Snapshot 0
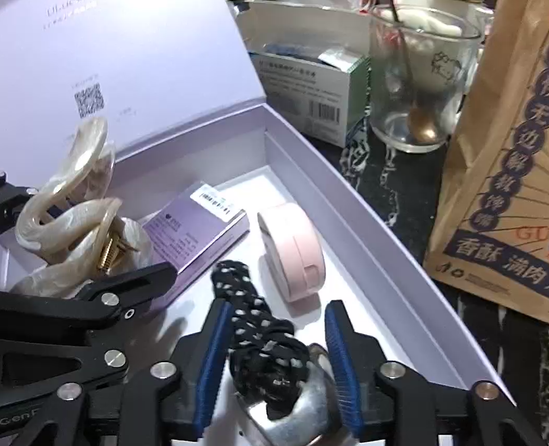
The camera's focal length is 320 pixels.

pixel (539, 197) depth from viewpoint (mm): 103
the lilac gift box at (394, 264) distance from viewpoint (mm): 136
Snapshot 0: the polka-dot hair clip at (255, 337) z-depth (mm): 125
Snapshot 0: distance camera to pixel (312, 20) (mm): 213
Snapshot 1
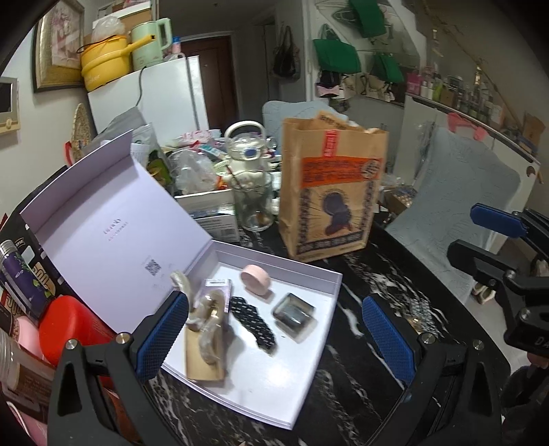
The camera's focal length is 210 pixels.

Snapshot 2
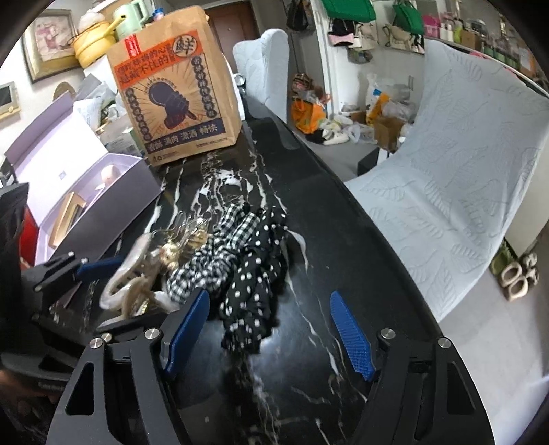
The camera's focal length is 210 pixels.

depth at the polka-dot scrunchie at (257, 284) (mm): 126
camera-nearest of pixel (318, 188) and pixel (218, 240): pixel (218, 240)
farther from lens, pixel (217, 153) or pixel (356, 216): pixel (217, 153)
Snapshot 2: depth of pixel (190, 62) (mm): 192
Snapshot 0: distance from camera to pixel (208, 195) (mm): 209
